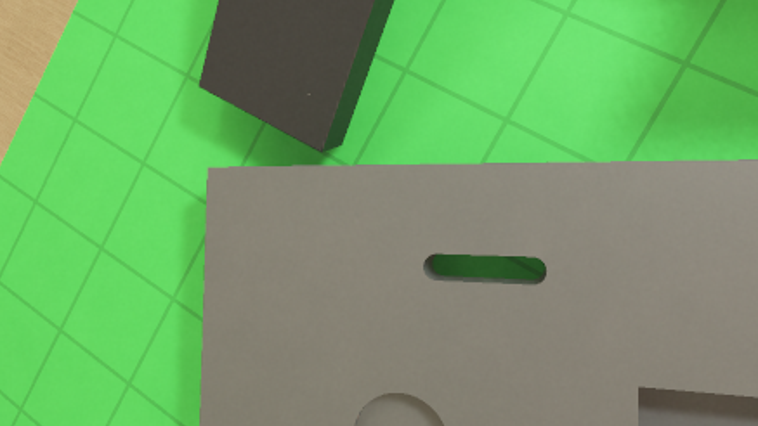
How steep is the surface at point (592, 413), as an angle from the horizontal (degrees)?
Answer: 0
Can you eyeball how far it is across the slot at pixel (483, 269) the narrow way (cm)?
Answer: 0.8
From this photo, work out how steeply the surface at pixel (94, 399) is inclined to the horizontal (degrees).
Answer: 0
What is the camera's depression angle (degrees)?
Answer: 75
